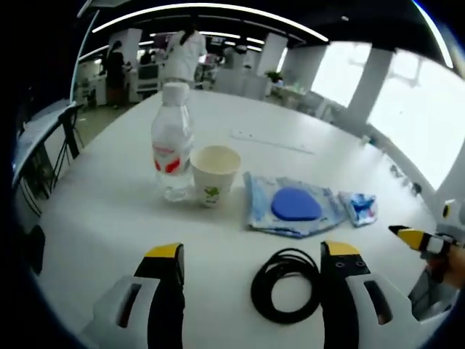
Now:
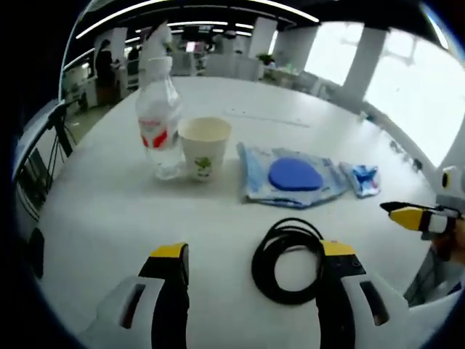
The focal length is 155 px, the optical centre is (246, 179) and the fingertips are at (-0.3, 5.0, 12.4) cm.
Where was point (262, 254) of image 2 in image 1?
[261, 279]
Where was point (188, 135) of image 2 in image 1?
[200, 165]
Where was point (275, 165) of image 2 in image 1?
[278, 194]
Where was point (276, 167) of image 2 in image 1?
[279, 196]
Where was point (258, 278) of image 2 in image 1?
[256, 300]
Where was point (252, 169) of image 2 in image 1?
[257, 198]
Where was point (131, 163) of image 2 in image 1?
[140, 179]
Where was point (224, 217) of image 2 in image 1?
[228, 243]
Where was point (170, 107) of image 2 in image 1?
[184, 136]
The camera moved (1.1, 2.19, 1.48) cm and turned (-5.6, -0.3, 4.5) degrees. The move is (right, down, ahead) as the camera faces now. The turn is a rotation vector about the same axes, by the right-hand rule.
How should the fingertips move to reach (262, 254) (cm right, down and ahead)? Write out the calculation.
In image 1: (261, 279)
Lens distortion: too large to triangulate
Depth by eye ≈ 16.4 cm
Right of the camera ≈ 1.8 cm
Down from the camera ≈ 8.8 cm
Offset = (right, down, depth) - fingertips = (1.8, 8.8, 16.4) - (-0.3, 5.0, 12.4) = (2.1, 3.8, 4.0) cm
Is that point where the fingertips would close? no
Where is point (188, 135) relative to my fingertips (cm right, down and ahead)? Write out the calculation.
In image 1: (200, 165)
Lens distortion: too large to triangulate
Depth by eye ≈ 18.9 cm
Right of the camera ≈ -7.7 cm
Down from the camera ≈ -5.8 cm
Offset = (right, down, depth) - fingertips = (-7.7, -5.8, 18.9) - (-0.3, 5.0, 12.4) = (-7.4, -10.8, 6.5) cm
Is that point where the fingertips would close? no
